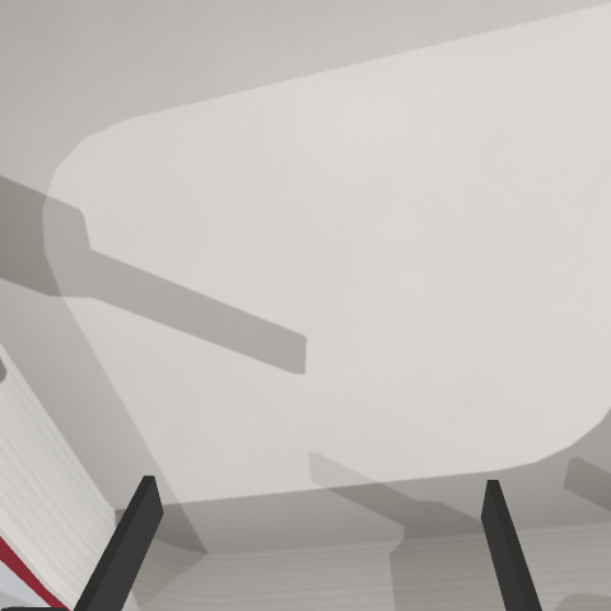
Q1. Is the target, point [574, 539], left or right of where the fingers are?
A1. right

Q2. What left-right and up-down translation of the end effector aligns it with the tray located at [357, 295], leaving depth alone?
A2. right by 1.0 cm, then up by 4.8 cm

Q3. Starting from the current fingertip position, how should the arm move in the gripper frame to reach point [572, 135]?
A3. right by 6.3 cm, then up by 9.4 cm, then forward by 2.8 cm

